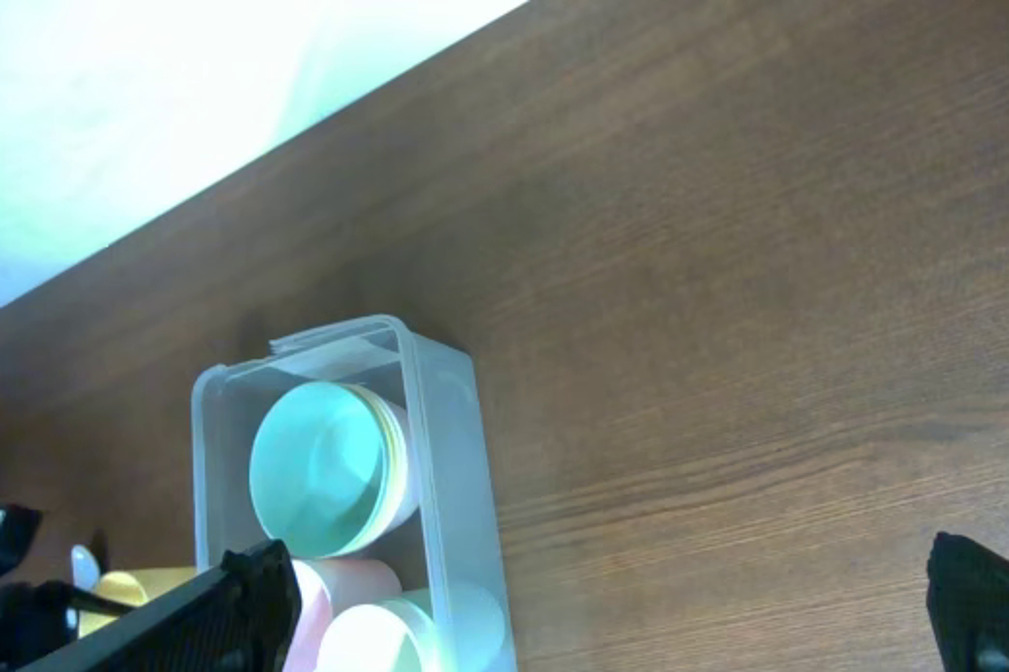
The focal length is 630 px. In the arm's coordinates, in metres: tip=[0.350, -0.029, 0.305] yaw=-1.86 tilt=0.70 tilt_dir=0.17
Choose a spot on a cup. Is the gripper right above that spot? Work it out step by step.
Cup: pixel (339, 582)
Spot straight below the gripper: (777, 491)
Offset right in the image ≈ -0.265 m
Offset up in the image ≈ -0.059 m
Image right, in the arm's axes = (cos(yaw), sin(yaw)) = (cos(-1.86), sin(-1.86)) = (-0.285, -0.958)
Image up, in the arm's axes = (-sin(yaw), cos(yaw)) = (0.958, -0.285)
Move = offset right × image right + offset up × image up = -0.265 × (-0.285, -0.958) + (-0.059) × (0.958, -0.285) = (0.019, 0.271) m
Target = tip + move = (0.350, -0.029) + (0.019, 0.271) = (0.369, 0.242) m
Length of the move = √(0.019² + 0.271²) = 0.272 m
Lined up (within 0.02 m)? 0.272 ≥ 0.02, so no
